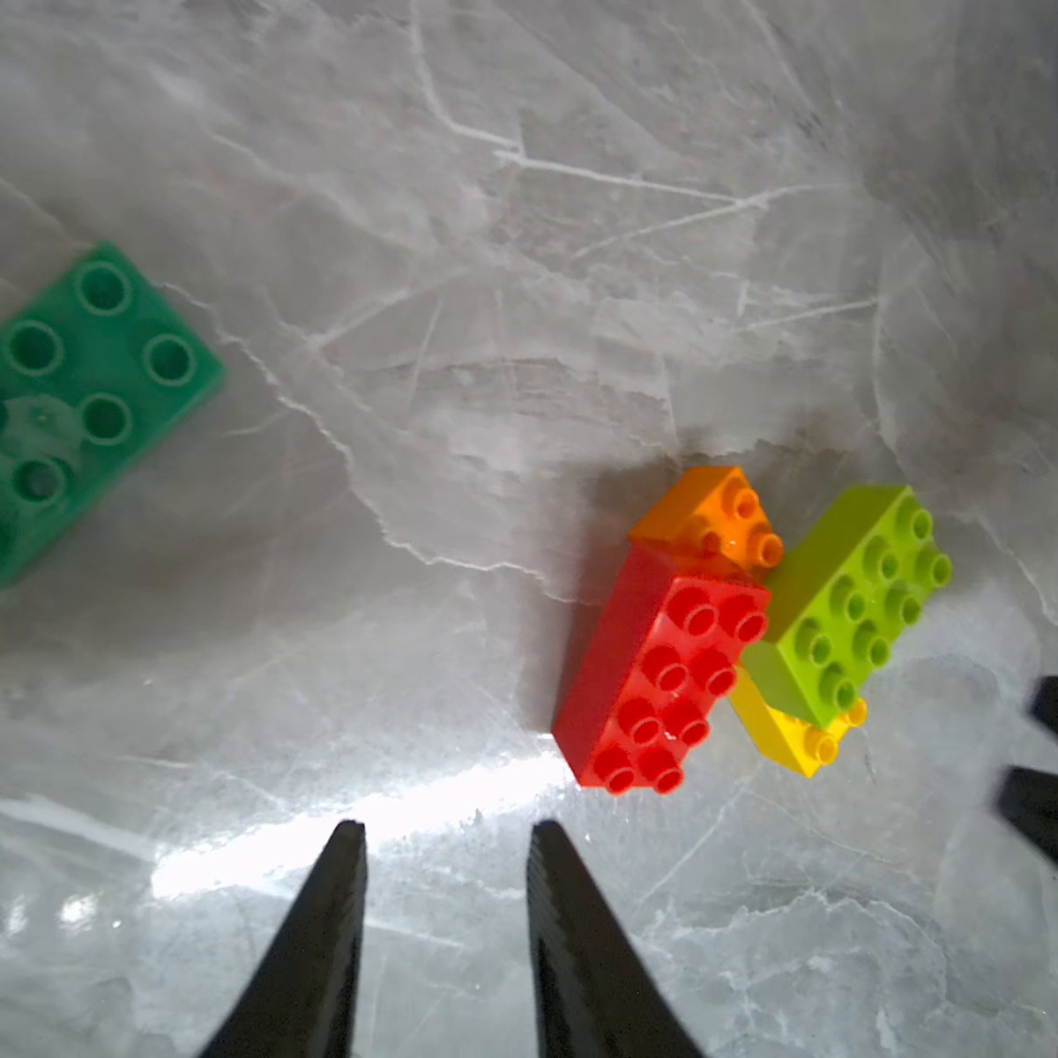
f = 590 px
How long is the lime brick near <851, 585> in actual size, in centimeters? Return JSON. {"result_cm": 6.8}
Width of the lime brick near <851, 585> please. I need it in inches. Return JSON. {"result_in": 1.5}
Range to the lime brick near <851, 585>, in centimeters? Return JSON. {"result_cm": 16.4}
